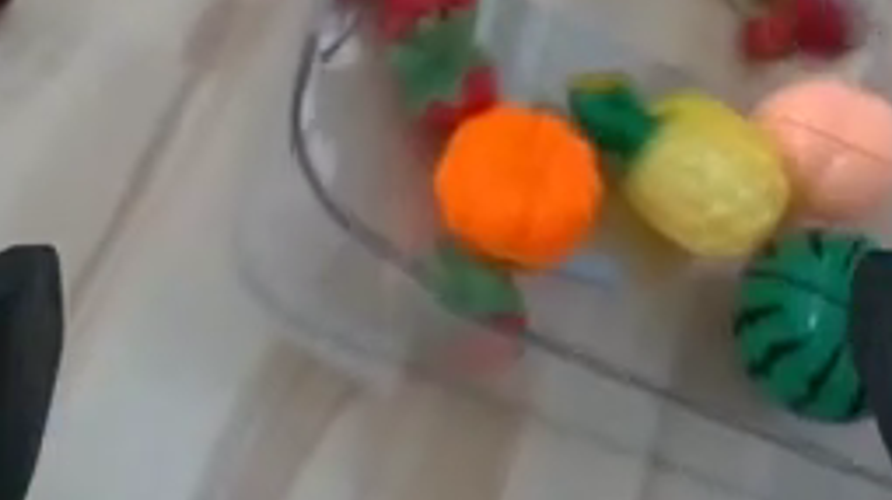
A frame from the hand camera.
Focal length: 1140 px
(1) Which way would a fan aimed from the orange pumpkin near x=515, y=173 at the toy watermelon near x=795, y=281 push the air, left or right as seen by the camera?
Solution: Right.
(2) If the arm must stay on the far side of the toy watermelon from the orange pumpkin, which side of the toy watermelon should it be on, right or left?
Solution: Right.
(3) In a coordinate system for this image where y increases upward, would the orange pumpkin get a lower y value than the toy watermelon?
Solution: No.
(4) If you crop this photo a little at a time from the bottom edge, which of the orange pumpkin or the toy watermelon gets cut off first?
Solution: The toy watermelon.
